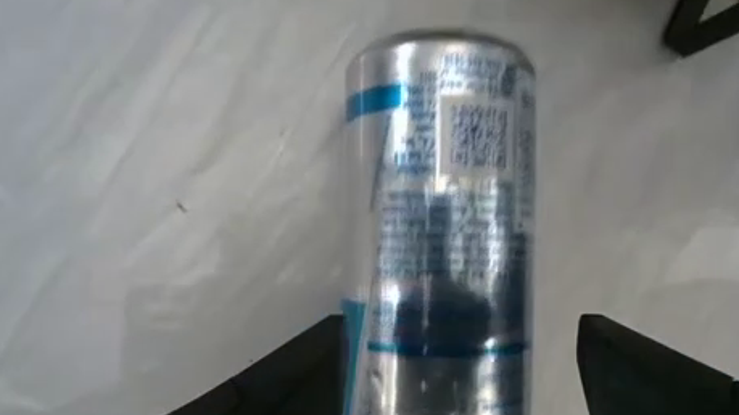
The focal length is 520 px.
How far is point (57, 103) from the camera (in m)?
0.144
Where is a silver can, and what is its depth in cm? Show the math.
Position in the image: (440, 256)
Opposite edges: (345, 277), (530, 282)
Span in the image = sqrt((530 - 345)**2 + (282 - 277)**2) = 185 px
True span ~ 4.4 cm
Distance from the camera = focal length * true span / span in the image = 520 * 4.4 / 185 = 12.4 cm
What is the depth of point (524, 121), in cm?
12.2
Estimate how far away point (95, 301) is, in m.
0.147
